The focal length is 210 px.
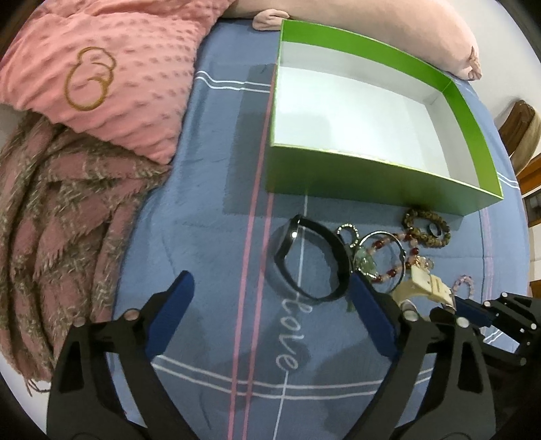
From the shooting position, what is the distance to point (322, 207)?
0.596 feet

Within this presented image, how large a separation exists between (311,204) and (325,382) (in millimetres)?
166

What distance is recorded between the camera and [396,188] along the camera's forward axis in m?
0.15

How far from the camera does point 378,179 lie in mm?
137

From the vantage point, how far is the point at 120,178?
144 millimetres

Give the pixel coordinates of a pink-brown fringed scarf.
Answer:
[57,216]

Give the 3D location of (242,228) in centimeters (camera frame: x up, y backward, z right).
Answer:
(-1.0, -17.3, -2.3)

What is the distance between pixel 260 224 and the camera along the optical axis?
0.17 m

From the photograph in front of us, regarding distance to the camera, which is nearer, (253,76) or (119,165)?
(119,165)

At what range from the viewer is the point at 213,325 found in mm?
150

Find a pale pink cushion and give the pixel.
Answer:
(422, 30)

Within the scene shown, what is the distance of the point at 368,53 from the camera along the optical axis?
18.9 cm

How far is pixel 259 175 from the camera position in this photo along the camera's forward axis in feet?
0.61

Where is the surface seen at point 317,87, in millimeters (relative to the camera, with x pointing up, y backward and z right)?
(162, -221, 59)

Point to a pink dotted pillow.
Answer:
(112, 74)

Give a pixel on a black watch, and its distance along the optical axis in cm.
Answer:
(311,257), 17.0 cm

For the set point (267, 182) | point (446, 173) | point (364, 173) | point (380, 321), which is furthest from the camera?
point (446, 173)

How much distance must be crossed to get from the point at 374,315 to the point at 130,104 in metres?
0.21

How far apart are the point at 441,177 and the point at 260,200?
0.505 feet

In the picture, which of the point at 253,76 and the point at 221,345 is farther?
the point at 253,76

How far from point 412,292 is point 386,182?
8.5 centimetres

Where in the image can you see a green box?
(372, 174)
